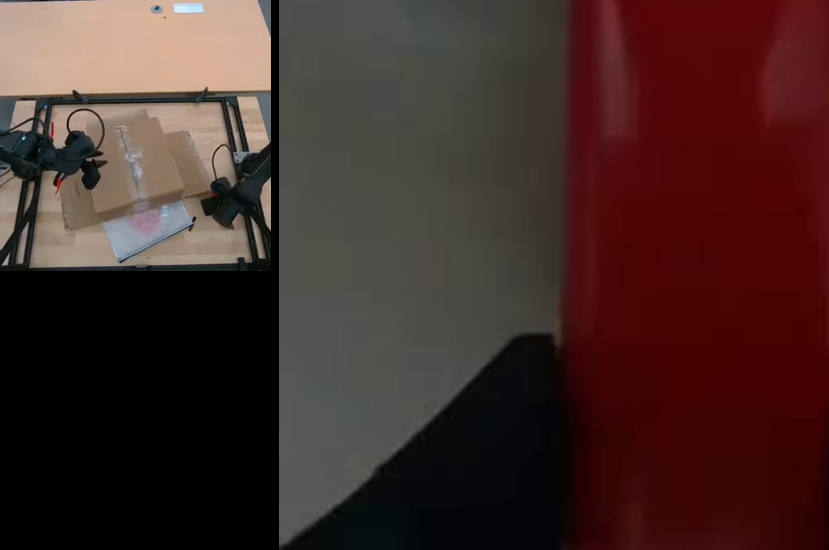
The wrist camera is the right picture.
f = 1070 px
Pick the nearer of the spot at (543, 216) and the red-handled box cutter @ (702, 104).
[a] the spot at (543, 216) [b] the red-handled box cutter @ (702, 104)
b
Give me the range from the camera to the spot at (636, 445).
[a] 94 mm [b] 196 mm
a
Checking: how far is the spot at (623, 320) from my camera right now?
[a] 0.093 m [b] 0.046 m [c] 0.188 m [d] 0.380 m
a
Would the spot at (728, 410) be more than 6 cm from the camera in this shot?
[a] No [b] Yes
b
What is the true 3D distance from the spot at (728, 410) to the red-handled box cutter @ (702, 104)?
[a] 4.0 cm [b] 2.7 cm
b
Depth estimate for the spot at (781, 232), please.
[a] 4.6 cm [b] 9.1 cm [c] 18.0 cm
b
